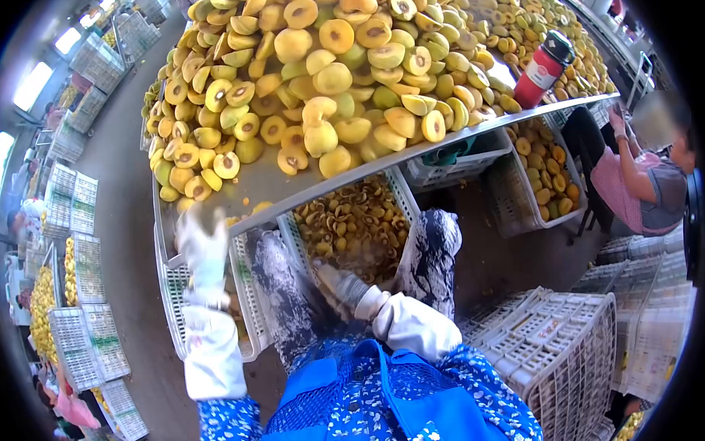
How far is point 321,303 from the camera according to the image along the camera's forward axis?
49.4 cm

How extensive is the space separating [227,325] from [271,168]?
0.349 metres

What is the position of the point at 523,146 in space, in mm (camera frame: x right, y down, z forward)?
(590, -259, 620)

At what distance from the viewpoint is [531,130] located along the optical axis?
0.649 m

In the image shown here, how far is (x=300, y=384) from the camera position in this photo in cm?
24.7

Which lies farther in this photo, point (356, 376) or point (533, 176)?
point (533, 176)

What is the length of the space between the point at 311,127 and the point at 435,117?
0.760 feet

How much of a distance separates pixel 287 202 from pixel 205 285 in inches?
8.17

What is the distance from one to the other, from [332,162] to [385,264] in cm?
34.2

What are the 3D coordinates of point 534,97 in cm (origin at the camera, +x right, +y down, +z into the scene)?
(50.0, -34.0, 42.5)

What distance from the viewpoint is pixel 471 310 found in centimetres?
73.9

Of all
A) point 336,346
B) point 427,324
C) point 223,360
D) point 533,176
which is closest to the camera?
point 223,360

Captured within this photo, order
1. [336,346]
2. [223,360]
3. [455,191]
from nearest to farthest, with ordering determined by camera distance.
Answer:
[223,360], [336,346], [455,191]

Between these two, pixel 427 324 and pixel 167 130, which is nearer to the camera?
pixel 427 324

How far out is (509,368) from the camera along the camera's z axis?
0.329 metres

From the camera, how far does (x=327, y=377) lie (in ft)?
0.785

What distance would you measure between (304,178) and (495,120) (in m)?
0.466

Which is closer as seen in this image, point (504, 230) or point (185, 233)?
point (185, 233)

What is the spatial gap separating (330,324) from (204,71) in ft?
2.070

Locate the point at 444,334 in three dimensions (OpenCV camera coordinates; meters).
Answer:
(0.153, 0.186, 0.333)

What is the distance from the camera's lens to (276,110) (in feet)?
1.611

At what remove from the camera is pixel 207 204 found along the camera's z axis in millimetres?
484

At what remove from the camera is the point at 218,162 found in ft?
1.479
